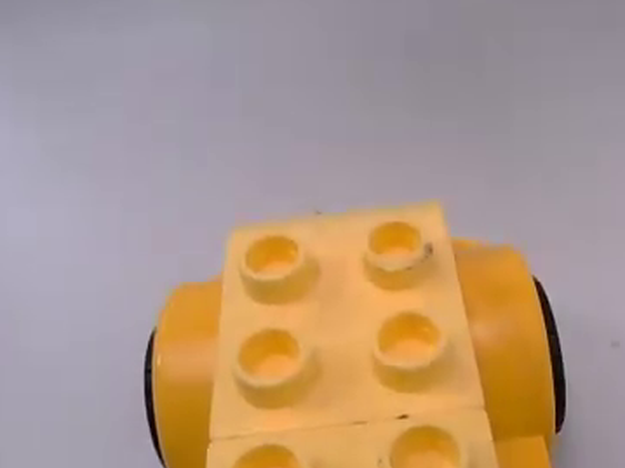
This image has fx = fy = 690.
What would you say the width of the block at x=342, y=308 is, in centimetres? No need to be exact.
3
